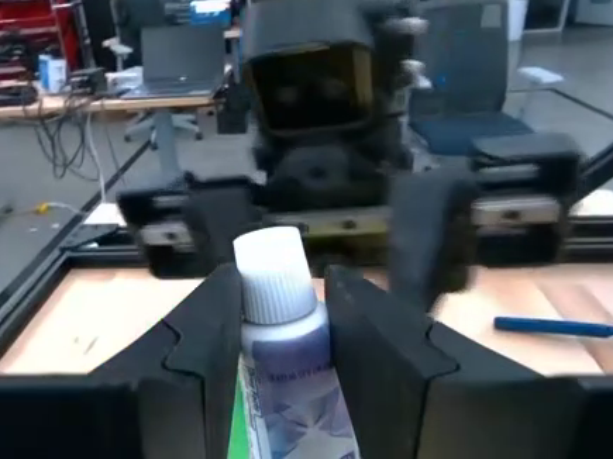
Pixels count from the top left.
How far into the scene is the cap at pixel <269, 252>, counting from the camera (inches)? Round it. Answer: About 4 in.
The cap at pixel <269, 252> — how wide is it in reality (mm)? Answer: About 15 mm.
